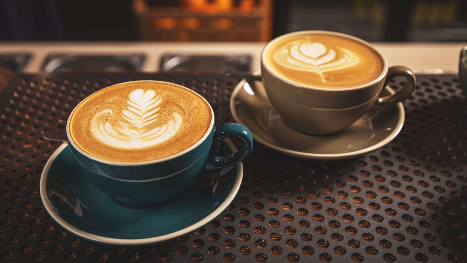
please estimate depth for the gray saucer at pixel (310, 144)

Roughly 53.0 cm from the viewpoint.

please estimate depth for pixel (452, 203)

Roughly 48.1 cm from the viewpoint.

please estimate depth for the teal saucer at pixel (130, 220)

Roughly 44.9 cm from the viewpoint.

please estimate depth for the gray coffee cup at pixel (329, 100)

Roughly 49.2 cm from the viewpoint.

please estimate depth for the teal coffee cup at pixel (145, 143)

Roughly 43.2 cm from the viewpoint.

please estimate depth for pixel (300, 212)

Roughly 47.7 cm from the viewpoint.

